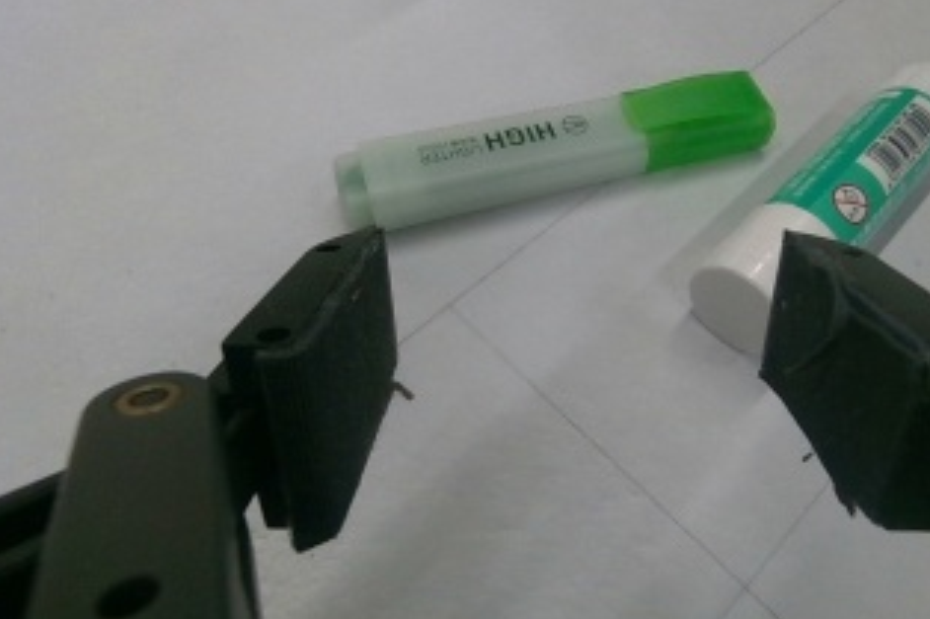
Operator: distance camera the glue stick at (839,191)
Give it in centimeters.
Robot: 14.9 cm
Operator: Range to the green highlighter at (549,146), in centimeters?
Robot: 16.9 cm
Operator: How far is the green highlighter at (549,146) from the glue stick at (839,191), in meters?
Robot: 0.072 m
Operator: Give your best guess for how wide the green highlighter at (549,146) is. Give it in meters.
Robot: 0.021 m
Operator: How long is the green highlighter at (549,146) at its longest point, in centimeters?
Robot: 12.0 cm
